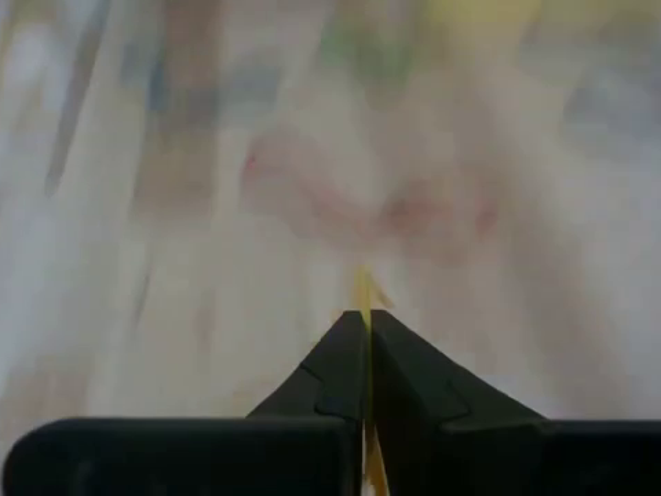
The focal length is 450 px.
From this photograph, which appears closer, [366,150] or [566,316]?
[566,316]

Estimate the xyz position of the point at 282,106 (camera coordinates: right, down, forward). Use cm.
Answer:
(-3.1, -9.2, 29.2)

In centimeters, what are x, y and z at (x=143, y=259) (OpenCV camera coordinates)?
(-9.6, 0.6, 22.8)

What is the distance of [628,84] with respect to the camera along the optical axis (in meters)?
0.291

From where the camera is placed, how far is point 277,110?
0.290 metres

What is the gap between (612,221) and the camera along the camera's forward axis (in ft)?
0.759

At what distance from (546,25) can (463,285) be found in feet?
0.779

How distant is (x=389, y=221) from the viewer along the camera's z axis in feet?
0.776

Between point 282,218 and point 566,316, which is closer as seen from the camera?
point 566,316

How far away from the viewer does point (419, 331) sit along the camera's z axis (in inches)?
7.91

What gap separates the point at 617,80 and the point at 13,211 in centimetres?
38.1

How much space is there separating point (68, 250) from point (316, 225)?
5.19 inches

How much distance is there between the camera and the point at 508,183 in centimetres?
24.8

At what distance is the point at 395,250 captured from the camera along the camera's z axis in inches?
8.90

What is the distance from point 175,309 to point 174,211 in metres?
0.061

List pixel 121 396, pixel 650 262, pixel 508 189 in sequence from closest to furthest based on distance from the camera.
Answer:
pixel 121 396 < pixel 650 262 < pixel 508 189

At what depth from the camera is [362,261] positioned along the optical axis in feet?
0.731

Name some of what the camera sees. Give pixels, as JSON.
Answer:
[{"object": "yellow band", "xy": [365, 292]}]
